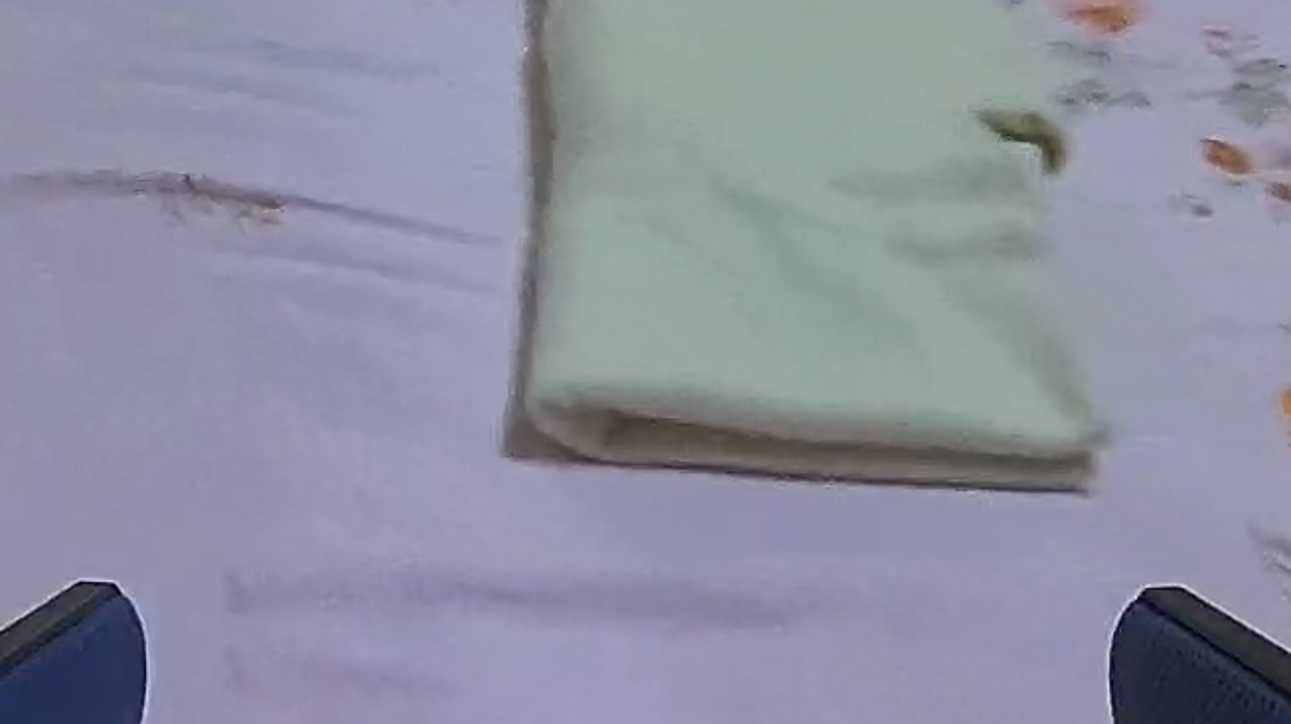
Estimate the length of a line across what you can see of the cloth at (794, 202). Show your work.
True size: about 17.8 cm
Edge pixels: (549, 191), (1044, 214)
Size in the image = sqrt((1044 - 549)^2 + (214 - 191)^2) = 496 px
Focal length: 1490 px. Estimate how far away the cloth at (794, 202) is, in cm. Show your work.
Depth = focal length * true size / size in the image = 1490 * 17.8 / 496 = 53.5 cm
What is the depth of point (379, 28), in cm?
62.7
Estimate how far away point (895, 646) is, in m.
0.40
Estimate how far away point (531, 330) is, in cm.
47.3
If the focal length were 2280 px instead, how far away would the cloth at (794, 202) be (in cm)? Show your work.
Depth = focal length * true size / size in the image = 2280 * 17.8 / 496 = 81.8 cm
